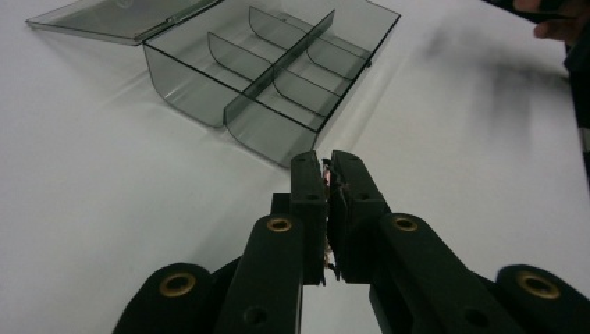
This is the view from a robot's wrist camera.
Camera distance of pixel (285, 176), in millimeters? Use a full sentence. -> Looking through the camera, pixel (285, 176) is about 200 millimeters away.
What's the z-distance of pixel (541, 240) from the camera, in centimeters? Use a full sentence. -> Pixel (541, 240) lies at roughly 21.1 centimeters from the camera.
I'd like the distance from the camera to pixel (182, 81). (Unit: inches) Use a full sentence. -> Pixel (182, 81) lies at roughly 7.4 inches from the camera.
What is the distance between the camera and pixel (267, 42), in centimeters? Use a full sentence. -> The depth of pixel (267, 42) is 28.3 centimeters.
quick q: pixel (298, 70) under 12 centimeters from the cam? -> no
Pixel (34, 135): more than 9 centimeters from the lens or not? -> yes
